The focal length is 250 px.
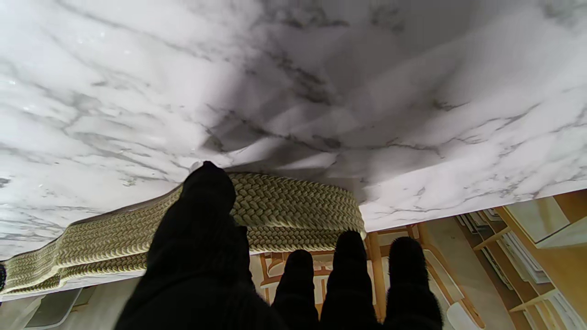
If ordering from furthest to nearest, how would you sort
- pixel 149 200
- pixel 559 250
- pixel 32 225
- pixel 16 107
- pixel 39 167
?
pixel 559 250 > pixel 32 225 > pixel 149 200 > pixel 39 167 > pixel 16 107

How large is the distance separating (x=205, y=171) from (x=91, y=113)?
47mm

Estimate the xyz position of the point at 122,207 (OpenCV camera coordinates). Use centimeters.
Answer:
(-11.2, 2.2, 16.9)

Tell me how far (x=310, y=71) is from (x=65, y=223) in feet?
0.70

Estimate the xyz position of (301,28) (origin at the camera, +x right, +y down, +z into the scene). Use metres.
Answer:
(0.004, -0.043, 0.074)

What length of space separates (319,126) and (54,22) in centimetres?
9.3

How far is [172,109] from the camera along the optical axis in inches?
3.81

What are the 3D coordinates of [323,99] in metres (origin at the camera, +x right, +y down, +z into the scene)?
(0.014, -0.030, 0.100)

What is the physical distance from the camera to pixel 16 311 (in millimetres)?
722

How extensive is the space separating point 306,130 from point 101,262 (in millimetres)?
176

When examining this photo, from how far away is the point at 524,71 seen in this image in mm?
97

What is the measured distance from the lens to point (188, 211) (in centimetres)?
7.5

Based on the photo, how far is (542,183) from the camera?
0.21m

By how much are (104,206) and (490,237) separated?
0.63 metres

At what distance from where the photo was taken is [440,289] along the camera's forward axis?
0.45 metres

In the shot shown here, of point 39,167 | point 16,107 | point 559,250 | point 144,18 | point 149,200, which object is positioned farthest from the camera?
point 559,250

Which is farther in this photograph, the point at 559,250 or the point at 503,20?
the point at 559,250

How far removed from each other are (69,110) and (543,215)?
0.76m

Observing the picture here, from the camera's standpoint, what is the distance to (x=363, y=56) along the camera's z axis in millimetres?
84

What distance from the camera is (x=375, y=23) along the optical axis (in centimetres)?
7.4

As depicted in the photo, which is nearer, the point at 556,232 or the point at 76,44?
the point at 76,44

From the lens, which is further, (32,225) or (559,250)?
(559,250)

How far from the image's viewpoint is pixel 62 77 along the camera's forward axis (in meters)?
0.08
